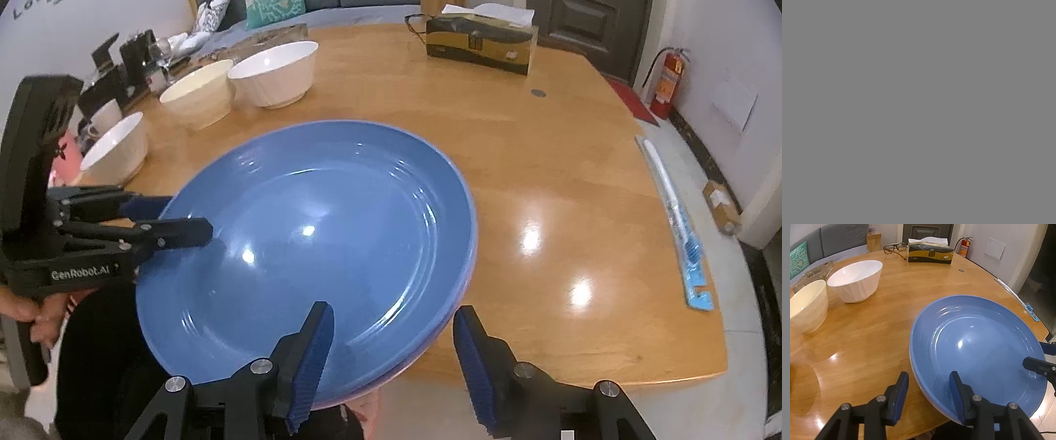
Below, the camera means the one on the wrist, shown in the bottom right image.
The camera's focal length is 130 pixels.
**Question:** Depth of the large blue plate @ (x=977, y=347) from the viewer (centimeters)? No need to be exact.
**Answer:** 16 cm

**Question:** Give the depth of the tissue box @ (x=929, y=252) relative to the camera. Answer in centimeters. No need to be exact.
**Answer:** 36 cm

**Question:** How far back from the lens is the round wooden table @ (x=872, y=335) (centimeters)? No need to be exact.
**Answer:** 18 cm

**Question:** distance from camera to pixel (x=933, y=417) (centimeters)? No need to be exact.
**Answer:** 11 cm

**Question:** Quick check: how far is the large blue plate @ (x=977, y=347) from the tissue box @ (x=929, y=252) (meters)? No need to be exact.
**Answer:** 0.36 m

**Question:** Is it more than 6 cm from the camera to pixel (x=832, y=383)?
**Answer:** yes

